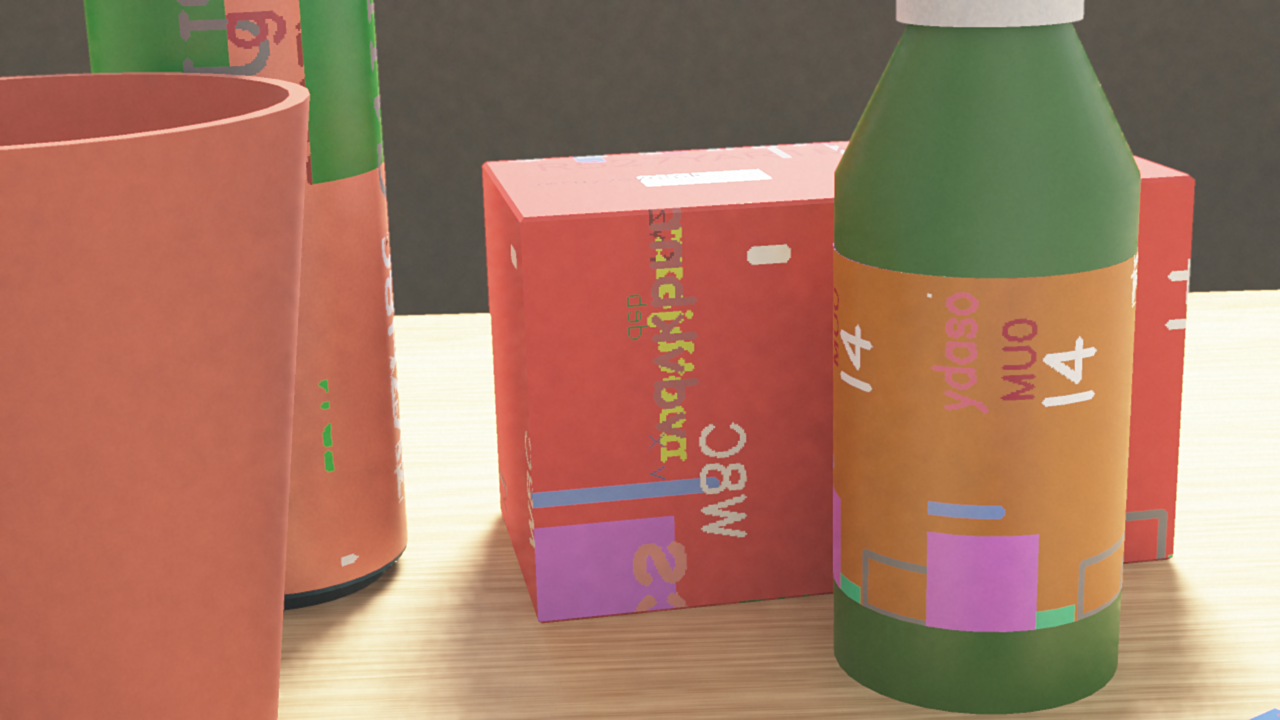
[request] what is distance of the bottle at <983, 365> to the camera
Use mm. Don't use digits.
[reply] Two hundred eighty-seven millimetres
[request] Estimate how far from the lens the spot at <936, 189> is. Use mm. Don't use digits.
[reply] Two hundred eighty-three millimetres
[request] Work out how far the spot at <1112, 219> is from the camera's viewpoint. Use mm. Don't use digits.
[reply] Two hundred eighty-seven millimetres
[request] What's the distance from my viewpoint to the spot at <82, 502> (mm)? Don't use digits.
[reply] Two hundred fifty-five millimetres
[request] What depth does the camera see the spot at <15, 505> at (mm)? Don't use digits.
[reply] Two hundred fifty-three millimetres
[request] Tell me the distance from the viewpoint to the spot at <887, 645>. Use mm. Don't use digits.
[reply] Three hundred eight millimetres
